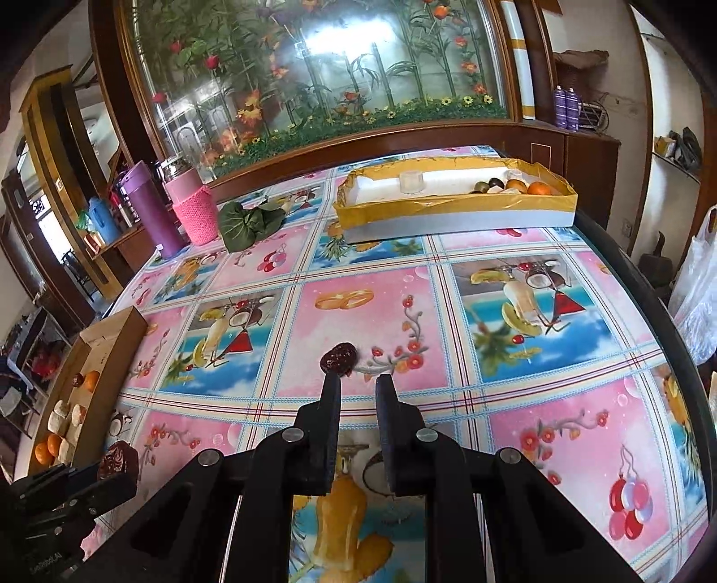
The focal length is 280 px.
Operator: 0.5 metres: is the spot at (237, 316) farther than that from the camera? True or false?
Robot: false
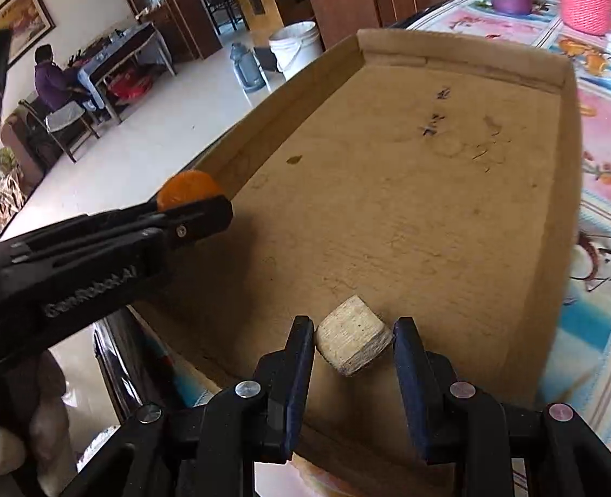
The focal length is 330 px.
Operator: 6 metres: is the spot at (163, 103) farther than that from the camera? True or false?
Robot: false
